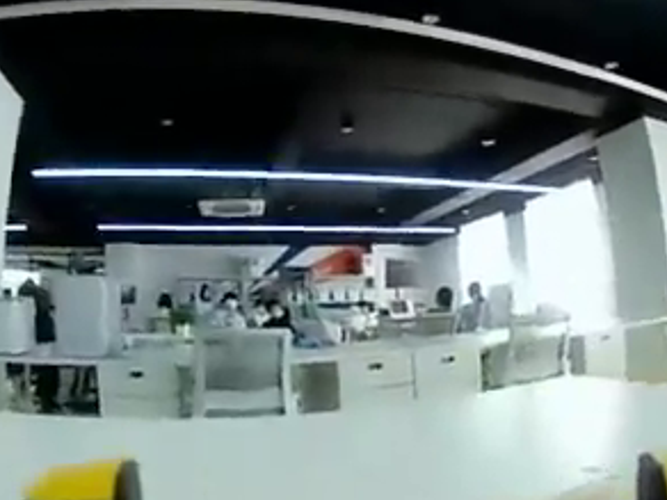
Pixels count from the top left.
Input: For this image, determine the depth of pixel (485, 263). Use metres.
Output: 5.82 m.
Input: Checking: how far is pixel (483, 355) from pixel (663, 339)? Use metres.
Output: 1.99 m.
Input: How far into the scene is pixel (325, 30), counting from the camera? Use metres.
Output: 3.04 m.
